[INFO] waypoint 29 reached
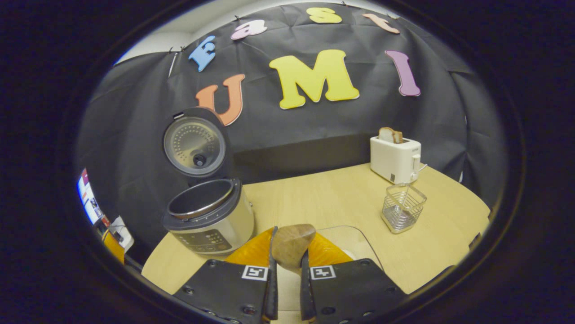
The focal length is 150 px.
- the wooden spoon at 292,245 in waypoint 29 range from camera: 98 millimetres
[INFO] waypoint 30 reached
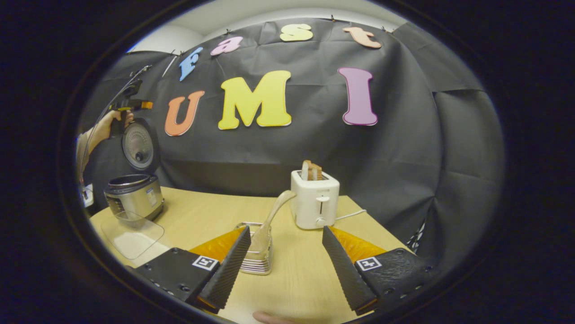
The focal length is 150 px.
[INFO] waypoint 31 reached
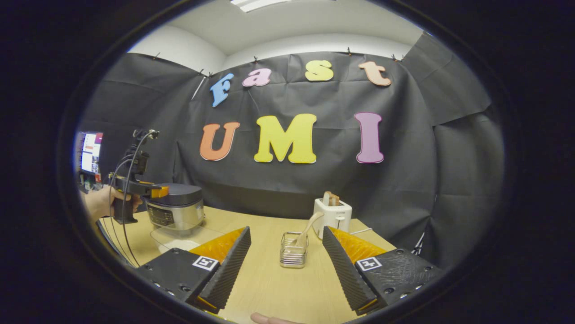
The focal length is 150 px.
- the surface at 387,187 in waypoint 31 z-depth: 639 millimetres
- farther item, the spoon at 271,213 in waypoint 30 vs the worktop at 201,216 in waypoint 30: the worktop
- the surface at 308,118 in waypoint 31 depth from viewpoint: 748 millimetres
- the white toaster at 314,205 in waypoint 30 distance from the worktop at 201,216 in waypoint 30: 382 millimetres
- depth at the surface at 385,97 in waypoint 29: 449 millimetres
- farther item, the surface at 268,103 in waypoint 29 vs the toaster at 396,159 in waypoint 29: the surface at 268,103 in waypoint 29
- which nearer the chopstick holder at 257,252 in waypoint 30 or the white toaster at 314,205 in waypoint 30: the chopstick holder
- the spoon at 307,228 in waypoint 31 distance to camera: 403 millimetres
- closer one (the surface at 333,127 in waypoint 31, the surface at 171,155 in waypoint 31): the surface at 333,127 in waypoint 31
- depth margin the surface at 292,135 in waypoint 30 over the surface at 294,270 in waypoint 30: 320 millimetres
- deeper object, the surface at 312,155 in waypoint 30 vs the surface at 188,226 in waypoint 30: the surface at 312,155 in waypoint 30
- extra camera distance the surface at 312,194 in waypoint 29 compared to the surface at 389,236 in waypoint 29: 271 millimetres
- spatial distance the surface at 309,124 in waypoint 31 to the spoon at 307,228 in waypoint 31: 594 millimetres
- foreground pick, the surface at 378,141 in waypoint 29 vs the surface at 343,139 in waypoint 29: the surface at 378,141 in waypoint 29
